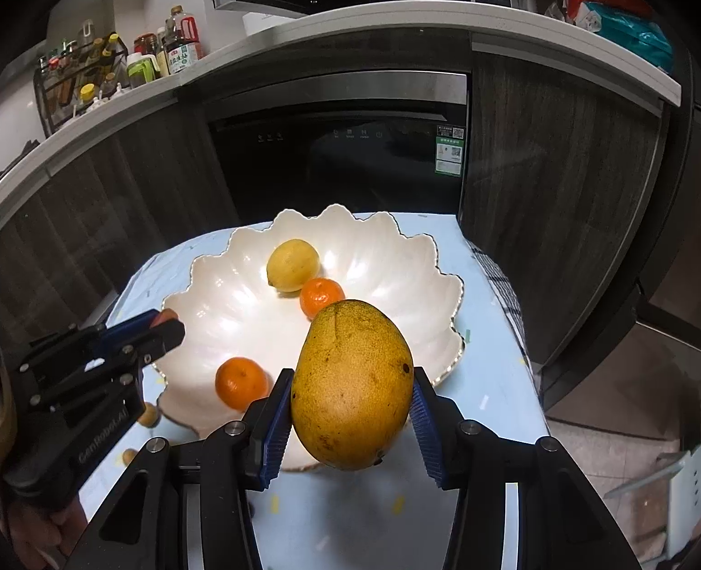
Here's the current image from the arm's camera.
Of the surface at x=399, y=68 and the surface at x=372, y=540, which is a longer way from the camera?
The surface at x=399, y=68.
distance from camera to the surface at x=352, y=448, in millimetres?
85 mm.
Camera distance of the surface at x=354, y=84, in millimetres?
365 mm.
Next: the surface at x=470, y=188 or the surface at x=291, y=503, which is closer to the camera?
The surface at x=291, y=503.
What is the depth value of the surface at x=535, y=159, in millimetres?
320 mm.
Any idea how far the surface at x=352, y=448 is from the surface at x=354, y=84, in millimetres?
472 mm.
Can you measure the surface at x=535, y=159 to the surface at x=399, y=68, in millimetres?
241 mm.
